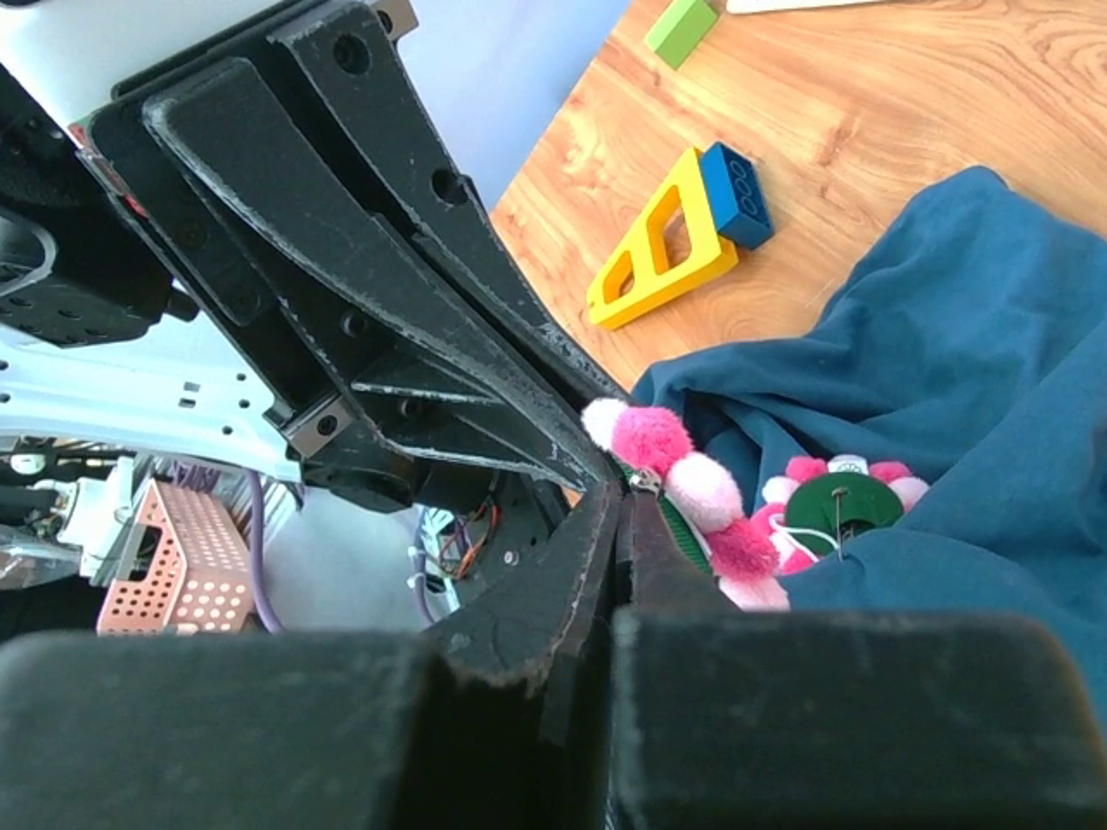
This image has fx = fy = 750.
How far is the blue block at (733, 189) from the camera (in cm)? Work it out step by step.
Physical span ≈ 7.0 cm
Edges: (719, 141), (750, 248)
Apparent span = √((750 - 719)² + (248 - 141)²) = 111 px
Depth = focal length · physical span / apparent span = 750 · 7.0 / 111 = 47.3 cm
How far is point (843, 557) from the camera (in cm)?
23.6
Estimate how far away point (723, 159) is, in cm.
45.9
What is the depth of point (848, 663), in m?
0.033
